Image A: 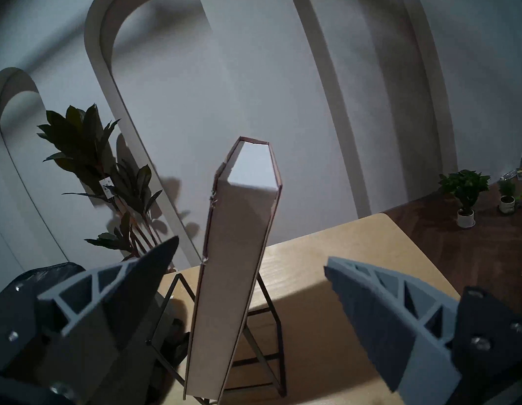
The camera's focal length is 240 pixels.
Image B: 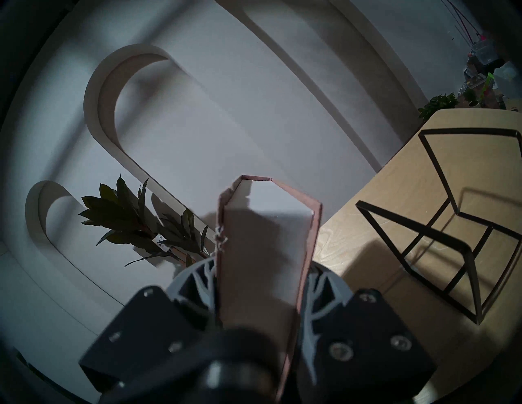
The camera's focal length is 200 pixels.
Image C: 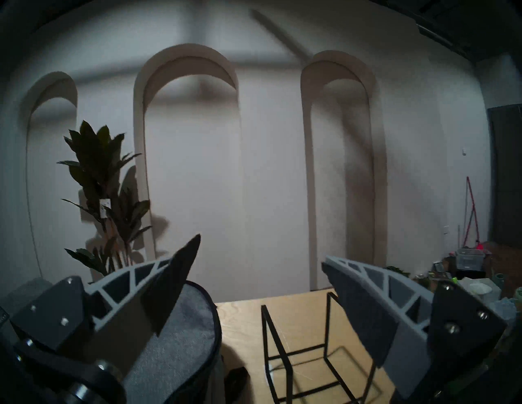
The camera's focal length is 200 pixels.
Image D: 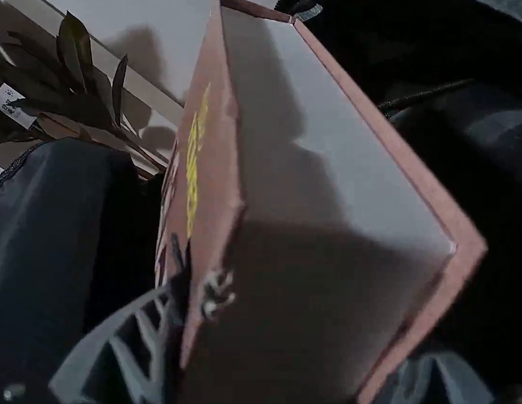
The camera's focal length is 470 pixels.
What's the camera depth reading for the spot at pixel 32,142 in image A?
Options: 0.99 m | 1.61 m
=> 1.61 m
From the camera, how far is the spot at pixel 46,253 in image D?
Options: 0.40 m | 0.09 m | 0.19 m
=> 0.19 m
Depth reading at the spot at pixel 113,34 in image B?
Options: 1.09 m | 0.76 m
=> 1.09 m
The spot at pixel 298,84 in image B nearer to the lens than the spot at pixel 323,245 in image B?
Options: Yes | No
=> No
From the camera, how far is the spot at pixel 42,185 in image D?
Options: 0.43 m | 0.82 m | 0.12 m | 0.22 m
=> 0.22 m
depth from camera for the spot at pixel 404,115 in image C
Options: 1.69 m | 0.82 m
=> 1.69 m
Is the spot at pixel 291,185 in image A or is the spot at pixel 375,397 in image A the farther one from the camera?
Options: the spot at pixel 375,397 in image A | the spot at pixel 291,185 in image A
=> the spot at pixel 291,185 in image A
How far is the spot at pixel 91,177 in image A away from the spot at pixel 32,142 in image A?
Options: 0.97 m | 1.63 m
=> 0.97 m
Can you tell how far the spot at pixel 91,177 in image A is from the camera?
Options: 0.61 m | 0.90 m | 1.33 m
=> 1.33 m
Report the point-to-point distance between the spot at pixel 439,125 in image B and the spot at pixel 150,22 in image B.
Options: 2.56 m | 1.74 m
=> 1.74 m
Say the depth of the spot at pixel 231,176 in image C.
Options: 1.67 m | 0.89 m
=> 1.67 m
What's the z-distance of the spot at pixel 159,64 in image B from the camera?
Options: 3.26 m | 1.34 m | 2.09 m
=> 1.34 m
